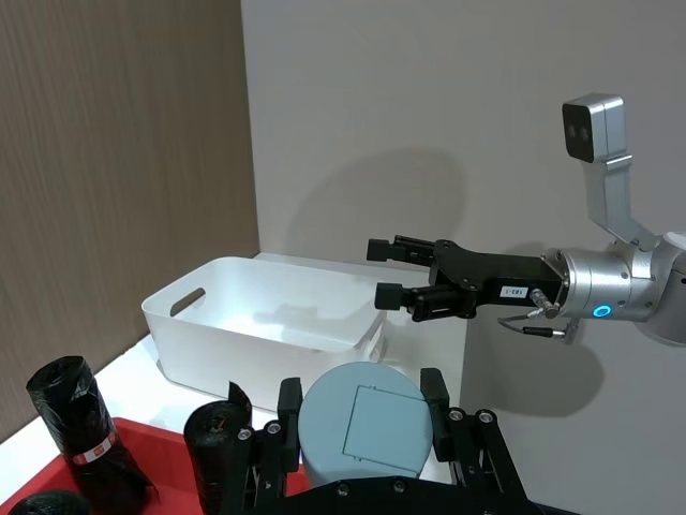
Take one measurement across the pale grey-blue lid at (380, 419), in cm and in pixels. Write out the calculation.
True size ≈ 4.9 cm
Edge pixels: (299, 427), (430, 415)
Size in the image = √((430 - 299)² + (427 - 415)²) = 132 px
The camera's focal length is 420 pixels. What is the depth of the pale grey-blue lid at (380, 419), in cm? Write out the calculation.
Distance from the camera = focal length · true size / size in the image = 420 · 4.9 / 132 = 15.6 cm
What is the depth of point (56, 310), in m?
0.523
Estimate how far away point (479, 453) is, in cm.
14.8
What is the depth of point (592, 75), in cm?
69.4
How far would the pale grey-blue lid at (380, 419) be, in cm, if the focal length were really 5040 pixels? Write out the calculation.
Distance from the camera = focal length · true size / size in the image = 5040 · 4.9 / 132 = 187.1 cm
